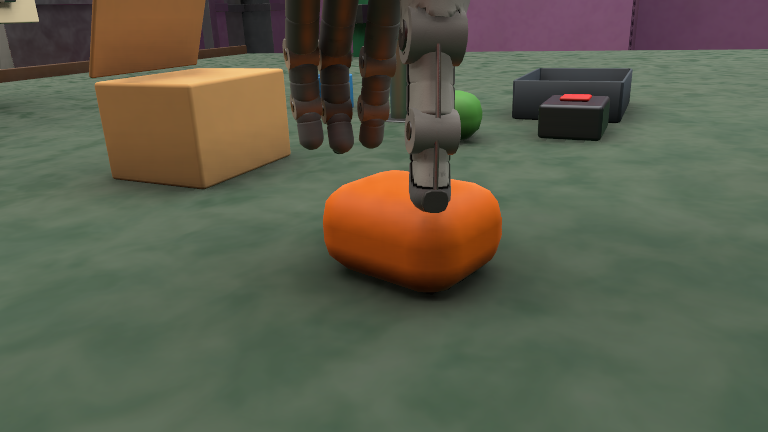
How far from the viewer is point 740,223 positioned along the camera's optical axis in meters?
0.338

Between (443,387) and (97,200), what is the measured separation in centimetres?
33.4

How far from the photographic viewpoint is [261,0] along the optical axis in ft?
10.287

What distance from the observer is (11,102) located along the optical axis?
101.6cm

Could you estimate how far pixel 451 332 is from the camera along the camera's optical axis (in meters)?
0.235

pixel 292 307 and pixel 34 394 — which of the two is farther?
pixel 292 307

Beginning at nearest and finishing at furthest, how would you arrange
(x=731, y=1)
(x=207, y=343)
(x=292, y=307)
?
(x=207, y=343) < (x=292, y=307) < (x=731, y=1)

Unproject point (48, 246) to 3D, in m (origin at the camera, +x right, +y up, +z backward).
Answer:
(-0.199, -0.018, -0.344)

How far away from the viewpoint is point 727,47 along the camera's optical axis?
14.189 ft

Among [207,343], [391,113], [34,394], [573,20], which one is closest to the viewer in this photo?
[34,394]

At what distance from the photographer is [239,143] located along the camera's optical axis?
1.558 ft

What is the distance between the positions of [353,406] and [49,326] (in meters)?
0.148

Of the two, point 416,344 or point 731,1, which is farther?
point 731,1

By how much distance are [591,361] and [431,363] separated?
58 mm

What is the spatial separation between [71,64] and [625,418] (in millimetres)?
1709

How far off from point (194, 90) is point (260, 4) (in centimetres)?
295.3

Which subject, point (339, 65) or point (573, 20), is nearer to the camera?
point (339, 65)

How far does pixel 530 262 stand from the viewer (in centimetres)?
29.7

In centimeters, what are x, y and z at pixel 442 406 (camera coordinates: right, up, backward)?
(1.9, -6.3, -19.1)

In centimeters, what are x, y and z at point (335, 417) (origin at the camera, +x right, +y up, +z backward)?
(-1.6, -6.5, -18.8)

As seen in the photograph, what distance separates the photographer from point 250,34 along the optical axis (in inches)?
127.27

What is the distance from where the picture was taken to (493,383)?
20.2cm

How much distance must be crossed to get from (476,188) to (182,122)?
0.838 feet
